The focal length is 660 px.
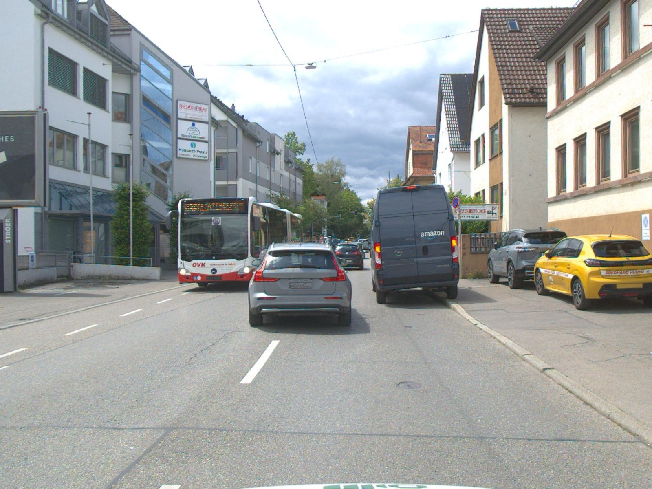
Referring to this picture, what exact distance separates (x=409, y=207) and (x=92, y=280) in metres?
15.1

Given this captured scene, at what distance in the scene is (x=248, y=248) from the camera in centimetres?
2175

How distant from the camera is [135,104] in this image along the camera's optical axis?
3672 centimetres

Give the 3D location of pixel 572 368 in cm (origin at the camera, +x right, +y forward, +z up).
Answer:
(299, 791, -143)

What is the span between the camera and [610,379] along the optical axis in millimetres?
7167

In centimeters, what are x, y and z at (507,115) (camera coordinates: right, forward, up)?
(818, 2940, 552)

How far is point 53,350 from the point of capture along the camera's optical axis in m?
9.88

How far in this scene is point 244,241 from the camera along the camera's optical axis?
21826 mm

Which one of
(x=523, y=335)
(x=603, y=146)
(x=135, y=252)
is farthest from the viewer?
(x=135, y=252)

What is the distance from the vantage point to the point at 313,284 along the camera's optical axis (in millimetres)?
10956

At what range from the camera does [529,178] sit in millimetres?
29089

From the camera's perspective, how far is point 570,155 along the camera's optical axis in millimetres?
21159

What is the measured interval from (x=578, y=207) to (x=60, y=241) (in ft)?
71.6

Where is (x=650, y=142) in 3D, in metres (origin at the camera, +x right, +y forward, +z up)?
(7.71, 15.45, 2.31)

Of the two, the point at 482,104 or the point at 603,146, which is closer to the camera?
the point at 603,146

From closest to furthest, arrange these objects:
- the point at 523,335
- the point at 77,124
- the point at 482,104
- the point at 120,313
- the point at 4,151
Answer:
the point at 523,335
the point at 120,313
the point at 4,151
the point at 77,124
the point at 482,104

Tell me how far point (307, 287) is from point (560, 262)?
6.74 metres

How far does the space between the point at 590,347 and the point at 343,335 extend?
12.6 feet

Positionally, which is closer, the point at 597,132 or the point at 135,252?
the point at 597,132

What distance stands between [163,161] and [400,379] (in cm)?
3748

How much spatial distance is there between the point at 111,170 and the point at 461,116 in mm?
24631

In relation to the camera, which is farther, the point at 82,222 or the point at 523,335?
the point at 82,222

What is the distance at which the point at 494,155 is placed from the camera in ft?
107
